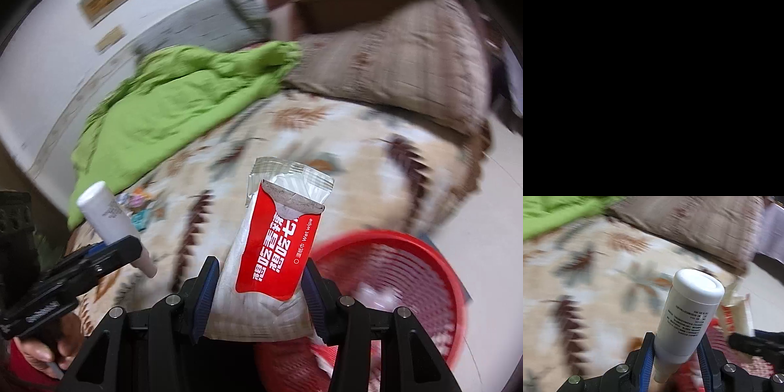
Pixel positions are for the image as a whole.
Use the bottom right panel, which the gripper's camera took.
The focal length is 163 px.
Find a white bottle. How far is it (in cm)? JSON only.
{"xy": [688, 320], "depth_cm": 8.5}
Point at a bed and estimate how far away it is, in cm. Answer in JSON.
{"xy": [545, 283], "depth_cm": 26.2}
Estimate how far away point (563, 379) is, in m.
0.160
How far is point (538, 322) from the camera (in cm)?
20.0
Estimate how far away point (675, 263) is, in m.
0.438
